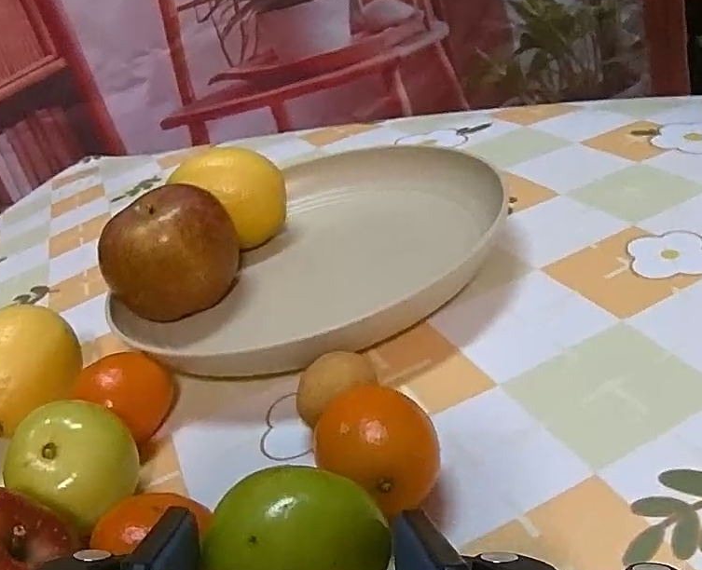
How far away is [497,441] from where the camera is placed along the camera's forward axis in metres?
0.21

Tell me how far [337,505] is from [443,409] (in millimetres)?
106

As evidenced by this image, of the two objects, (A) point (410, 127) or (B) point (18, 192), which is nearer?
(A) point (410, 127)

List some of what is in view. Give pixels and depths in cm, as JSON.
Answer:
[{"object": "red apple", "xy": [169, 251], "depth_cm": 30.2}, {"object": "beige plate", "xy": [383, 262], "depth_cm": 32.5}]

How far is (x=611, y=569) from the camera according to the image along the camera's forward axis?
0.16 meters

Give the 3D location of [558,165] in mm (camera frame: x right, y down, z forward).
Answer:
(119, -70, 385)

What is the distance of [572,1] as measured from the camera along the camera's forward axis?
1.09m

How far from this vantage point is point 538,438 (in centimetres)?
20.7

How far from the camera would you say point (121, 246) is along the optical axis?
30.5 cm

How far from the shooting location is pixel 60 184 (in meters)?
0.70

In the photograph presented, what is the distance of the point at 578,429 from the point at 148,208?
0.699 feet

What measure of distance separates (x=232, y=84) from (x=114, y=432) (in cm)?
85.0

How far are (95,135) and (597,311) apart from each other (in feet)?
2.80

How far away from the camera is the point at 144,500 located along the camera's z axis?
0.18m

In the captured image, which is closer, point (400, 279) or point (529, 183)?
point (400, 279)

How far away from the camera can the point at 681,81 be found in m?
1.22

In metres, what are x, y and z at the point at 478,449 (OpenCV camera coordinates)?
(0.040, 0.051, 0.211)
